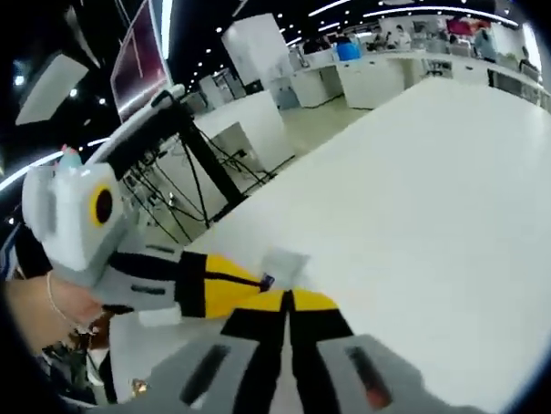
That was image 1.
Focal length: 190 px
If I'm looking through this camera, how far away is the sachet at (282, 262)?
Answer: about 16.4 cm
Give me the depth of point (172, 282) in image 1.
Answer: about 11.4 cm
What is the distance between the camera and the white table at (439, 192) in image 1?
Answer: about 13.2 cm
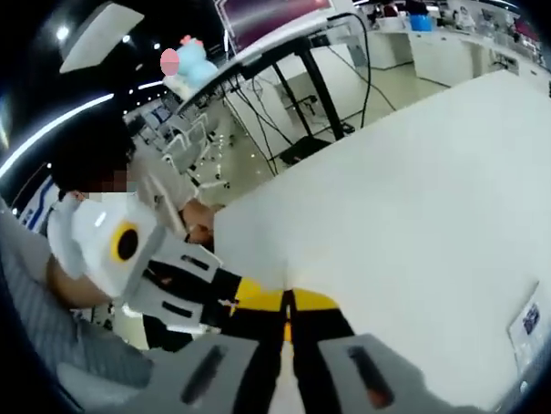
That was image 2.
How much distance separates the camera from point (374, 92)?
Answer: about 183.6 cm
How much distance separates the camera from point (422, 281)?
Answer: about 10.9 cm
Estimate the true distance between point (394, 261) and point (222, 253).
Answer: about 19.7 cm
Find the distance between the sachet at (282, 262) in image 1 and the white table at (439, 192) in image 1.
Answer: about 16.6 cm
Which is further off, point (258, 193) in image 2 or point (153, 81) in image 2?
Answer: point (153, 81) in image 2
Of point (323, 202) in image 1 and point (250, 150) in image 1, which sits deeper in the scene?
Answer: point (250, 150) in image 1
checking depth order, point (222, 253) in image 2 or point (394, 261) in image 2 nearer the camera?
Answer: point (394, 261) in image 2
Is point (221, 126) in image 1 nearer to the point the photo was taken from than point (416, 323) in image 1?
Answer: nope
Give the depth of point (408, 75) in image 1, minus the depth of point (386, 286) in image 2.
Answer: 149.9 cm
